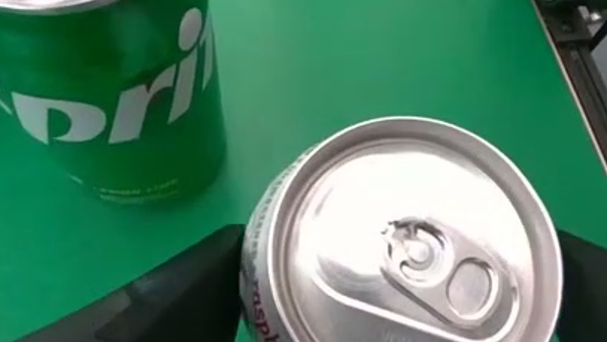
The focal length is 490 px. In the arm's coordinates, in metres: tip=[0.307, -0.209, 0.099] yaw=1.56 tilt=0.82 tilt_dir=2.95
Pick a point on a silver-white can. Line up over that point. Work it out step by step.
Silver-white can: pixel (412, 262)
Going straight down, the gripper lands at: (393, 247)
Gap right in the image: about -0.003 m
Gap up in the image: about -0.009 m
Image right, in the arm's axes = (cos(yaw), sin(yaw)) = (cos(1.56), sin(1.56)) = (0.011, 1.000)
Image up, in the arm's axes = (-sin(yaw), cos(yaw)) = (-1.000, 0.011)
Move = gap right * image right + gap up * image up = -0.003 * (0.011, 1.000) + (-0.009) * (-1.000, 0.011) = (0.009, -0.003) m
New position = tip + move = (0.307, -0.209) + (0.009, -0.003) = (0.316, -0.212) m
Distance to move = sqrt(0.009^2 + (-0.003)^2) = 0.009 m
Lined up to begin with (within 0.02 m)? 0.009 < 0.02, so yes
